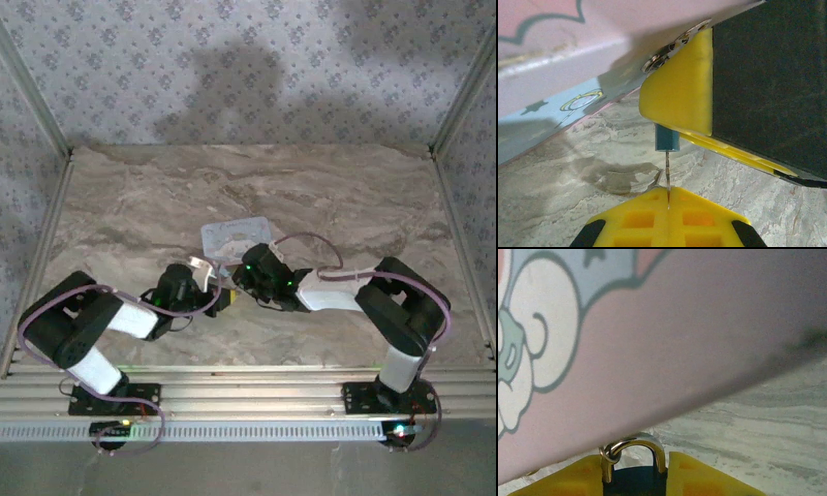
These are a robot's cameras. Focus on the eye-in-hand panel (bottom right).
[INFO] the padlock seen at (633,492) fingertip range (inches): 0.5
